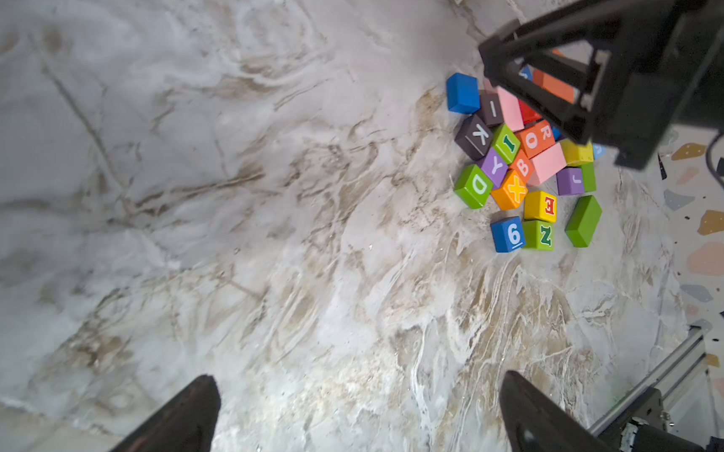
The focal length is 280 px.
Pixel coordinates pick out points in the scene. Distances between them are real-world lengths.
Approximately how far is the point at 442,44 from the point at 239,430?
35.2cm

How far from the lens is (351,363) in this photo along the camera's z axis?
0.725ft

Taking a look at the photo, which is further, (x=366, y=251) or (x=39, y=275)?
(x=366, y=251)

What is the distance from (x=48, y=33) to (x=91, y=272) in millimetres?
127

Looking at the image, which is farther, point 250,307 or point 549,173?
point 549,173

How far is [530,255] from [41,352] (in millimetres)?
402

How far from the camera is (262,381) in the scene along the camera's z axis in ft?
0.630

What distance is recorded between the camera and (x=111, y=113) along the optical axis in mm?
167

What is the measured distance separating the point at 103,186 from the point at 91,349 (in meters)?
0.086

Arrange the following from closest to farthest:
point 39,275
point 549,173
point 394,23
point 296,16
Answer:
point 39,275 → point 296,16 → point 394,23 → point 549,173

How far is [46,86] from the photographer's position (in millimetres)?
155

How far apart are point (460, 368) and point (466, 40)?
1.026 feet

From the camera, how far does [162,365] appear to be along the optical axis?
0.169m

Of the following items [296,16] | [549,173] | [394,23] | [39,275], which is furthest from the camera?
[549,173]

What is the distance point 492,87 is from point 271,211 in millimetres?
259

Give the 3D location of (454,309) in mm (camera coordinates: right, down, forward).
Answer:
(87, 74, 270)

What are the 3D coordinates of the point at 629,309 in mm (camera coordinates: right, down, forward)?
(385, 113, 412)

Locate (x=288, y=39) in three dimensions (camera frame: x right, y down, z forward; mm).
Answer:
(-56, -134, 218)

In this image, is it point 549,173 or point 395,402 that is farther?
point 549,173

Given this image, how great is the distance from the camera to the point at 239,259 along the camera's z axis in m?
0.191

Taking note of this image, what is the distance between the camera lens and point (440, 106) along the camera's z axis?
28.1 centimetres

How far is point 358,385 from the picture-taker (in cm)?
22.2

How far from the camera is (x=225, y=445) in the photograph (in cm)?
18.0
